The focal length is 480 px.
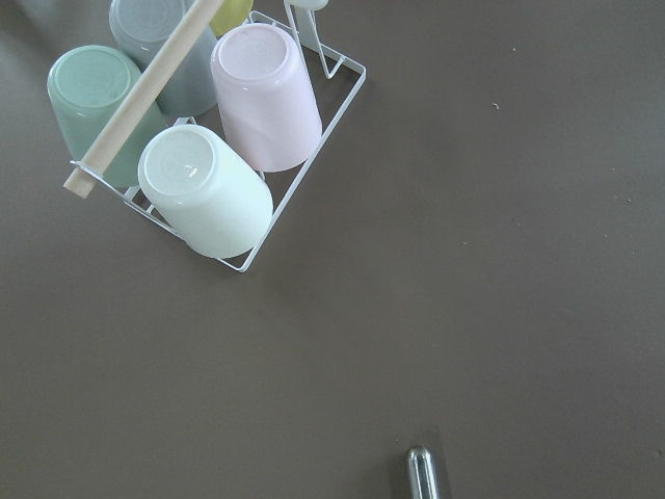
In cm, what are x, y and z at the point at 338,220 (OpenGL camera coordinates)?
(0.5, 2.9, -44.6)

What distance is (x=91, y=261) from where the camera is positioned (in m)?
0.446

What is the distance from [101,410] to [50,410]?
46 millimetres

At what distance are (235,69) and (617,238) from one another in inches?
14.17

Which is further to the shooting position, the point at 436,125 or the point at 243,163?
the point at 436,125

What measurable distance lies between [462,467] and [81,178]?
0.359 m

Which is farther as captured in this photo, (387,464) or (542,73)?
(542,73)

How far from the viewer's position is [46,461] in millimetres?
414

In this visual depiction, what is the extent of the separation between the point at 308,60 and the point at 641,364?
412mm

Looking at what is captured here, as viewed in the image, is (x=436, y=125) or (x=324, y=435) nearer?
(x=324, y=435)

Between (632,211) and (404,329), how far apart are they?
235mm

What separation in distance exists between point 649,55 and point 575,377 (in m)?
0.320

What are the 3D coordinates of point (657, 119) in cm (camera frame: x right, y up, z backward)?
(30.7, 12.6, -45.5)

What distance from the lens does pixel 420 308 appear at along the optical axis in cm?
42.9

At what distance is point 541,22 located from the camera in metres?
0.477

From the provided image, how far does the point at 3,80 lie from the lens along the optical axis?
48.3 centimetres

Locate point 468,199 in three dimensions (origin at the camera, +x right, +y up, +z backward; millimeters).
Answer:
(125, 49, -446)

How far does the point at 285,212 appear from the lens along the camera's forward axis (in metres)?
0.449

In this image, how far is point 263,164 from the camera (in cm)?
35.8

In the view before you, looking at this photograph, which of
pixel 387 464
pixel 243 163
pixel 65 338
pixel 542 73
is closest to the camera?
pixel 243 163

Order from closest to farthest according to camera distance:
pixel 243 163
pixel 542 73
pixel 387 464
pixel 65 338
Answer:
pixel 243 163
pixel 387 464
pixel 65 338
pixel 542 73

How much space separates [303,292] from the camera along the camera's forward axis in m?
0.435

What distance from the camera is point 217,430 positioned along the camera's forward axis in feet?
1.361
